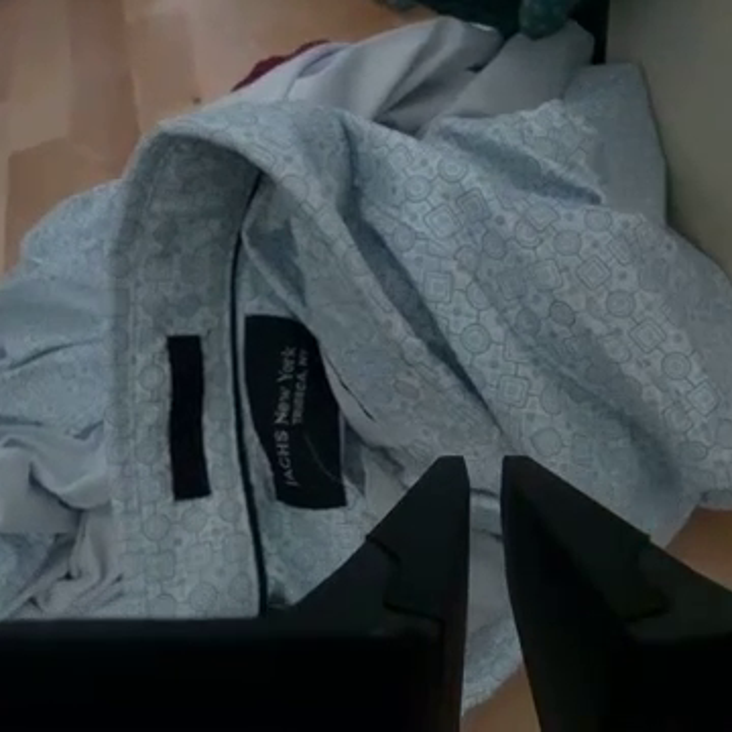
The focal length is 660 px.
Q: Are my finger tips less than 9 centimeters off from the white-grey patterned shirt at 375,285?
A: Yep
